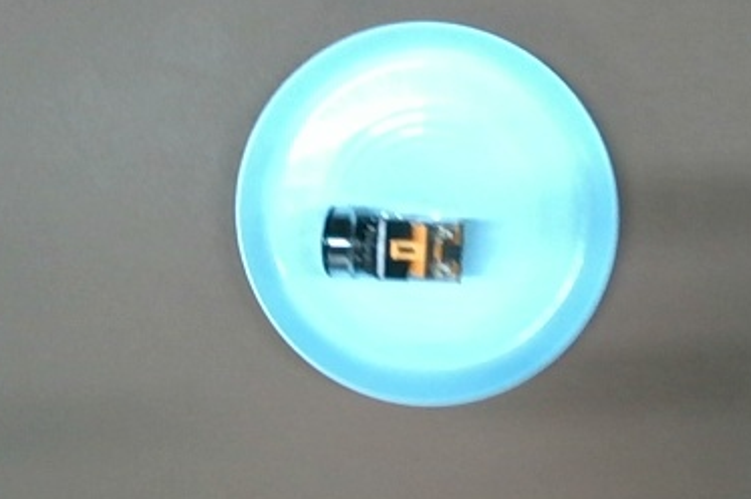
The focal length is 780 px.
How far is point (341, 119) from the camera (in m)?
0.380
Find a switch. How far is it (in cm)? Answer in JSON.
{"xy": [401, 248], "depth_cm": 36.3}
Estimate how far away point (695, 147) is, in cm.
38.9
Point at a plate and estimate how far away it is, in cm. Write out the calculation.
Pixel: (429, 95)
Opposite edges: (236, 214), (619, 214)
Size in pixels = 619 − 236 = 383 px
Physical size ≈ 18.5 cm
Depth = focal length × physical size ÷ size in pixels = 780 × 18.5 ÷ 383 = 37.7 cm
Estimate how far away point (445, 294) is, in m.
0.400
